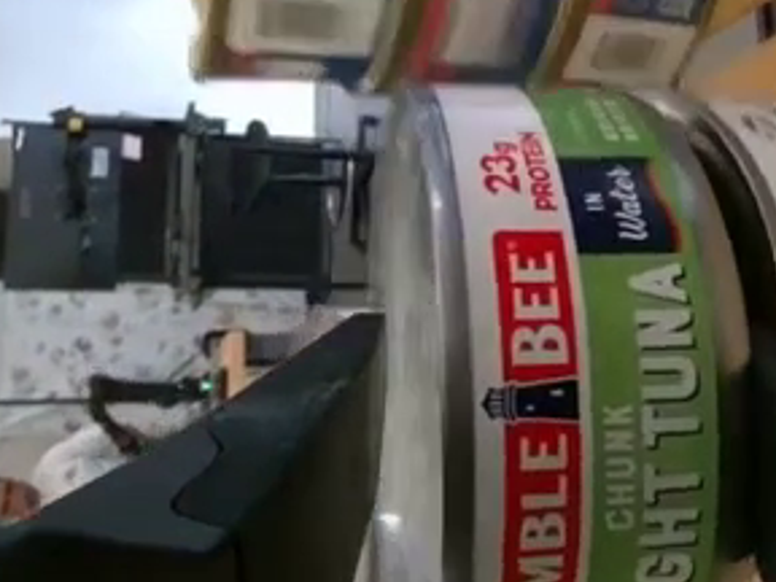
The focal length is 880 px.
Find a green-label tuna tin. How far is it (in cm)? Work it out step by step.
Location: (559, 494)
Endpoints: (387, 376), (740, 384)
Size in pixels = √((740 - 387)² + (384 - 376)²) = 353 px
Real size ≈ 3.7 cm
Depth = focal length · real size / size in pixels = 880 · 3.7 / 353 = 9.2 cm
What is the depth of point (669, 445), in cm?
8.8
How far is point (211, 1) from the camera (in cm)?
18.9
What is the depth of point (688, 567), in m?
0.090
